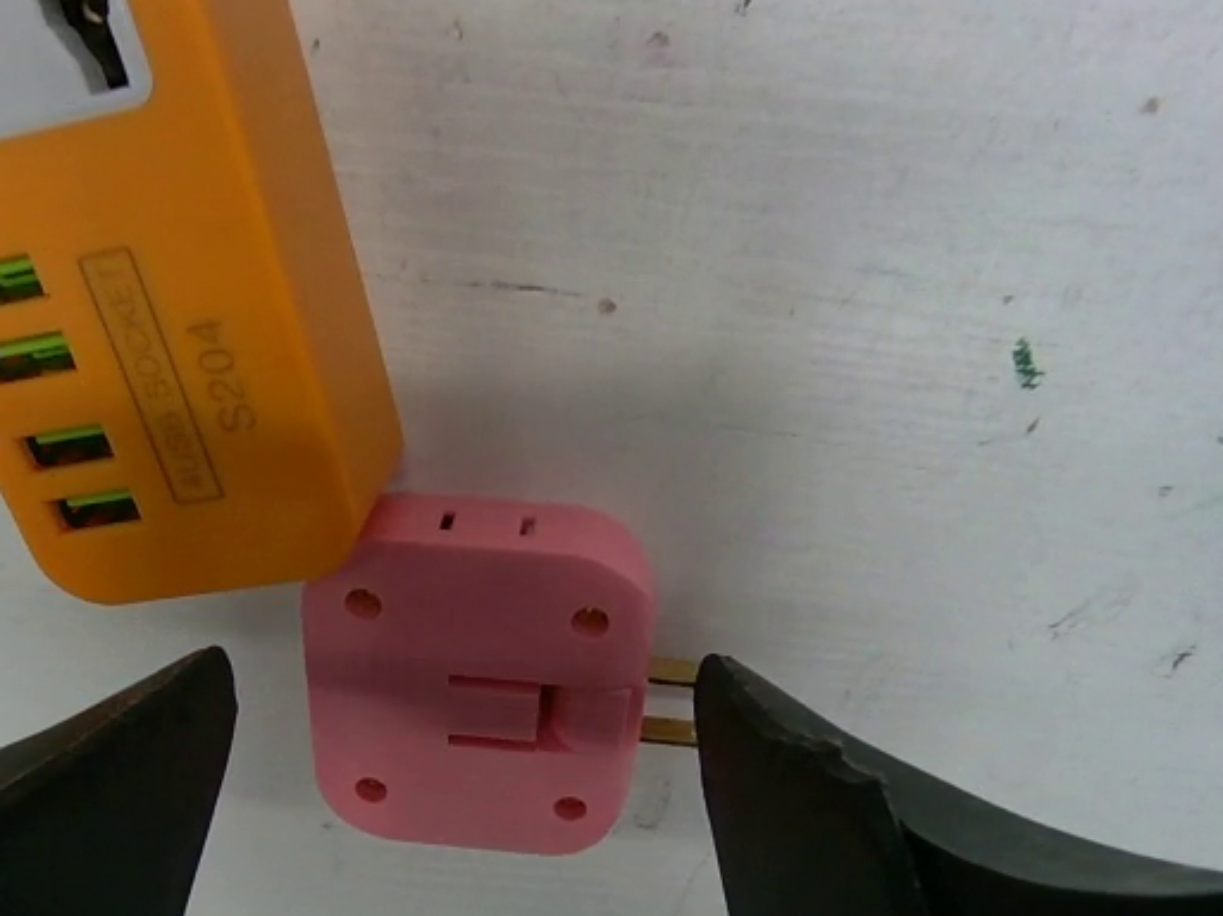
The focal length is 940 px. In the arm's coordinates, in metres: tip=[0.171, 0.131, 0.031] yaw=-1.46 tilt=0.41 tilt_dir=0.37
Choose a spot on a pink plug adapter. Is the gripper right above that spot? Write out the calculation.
Pink plug adapter: pixel (477, 642)
Spot straight below the gripper: (464, 667)
Error right in the image ≈ 0.003 m
Error up in the image ≈ 0.005 m
Image right, in the arm's axes = (cos(yaw), sin(yaw)) = (cos(-1.46), sin(-1.46)) = (0.111, -0.994)
Image up, in the arm's axes = (-sin(yaw), cos(yaw)) = (0.994, 0.111)
Move = error right * image right + error up * image up = 0.003 * (0.111, -0.994) + 0.005 * (0.994, 0.111) = (0.005, -0.002) m
Target = tip + move = (0.171, 0.131) + (0.005, -0.002) = (0.176, 0.129) m
Length of the move = sqrt(0.005^2 + (-0.002)^2) = 0.005 m
Lined up (within 0.02 m)? 0.005 < 0.02, so yes
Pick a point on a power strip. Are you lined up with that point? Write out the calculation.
Power strip: pixel (89, 177)
Spot straight below the gripper: (464, 667)
Error right in the image ≈ -0.040 m
Error up in the image ≈ 0.075 m
Image right, in the arm's axes = (cos(yaw), sin(yaw)) = (cos(-1.46), sin(-1.46)) = (0.111, -0.994)
Image up, in the arm's axes = (-sin(yaw), cos(yaw)) = (0.994, 0.111)
Move = error right * image right + error up * image up = -0.040 * (0.111, -0.994) + 0.075 * (0.994, 0.111) = (0.070, 0.048) m
Target = tip + move = (0.171, 0.131) + (0.070, 0.048) = (0.241, 0.179) m
Length of the move = sqrt(0.070^2 + 0.048^2) = 0.085 m
Lined up (within 0.02 m)? 0.085 >= 0.02, so no
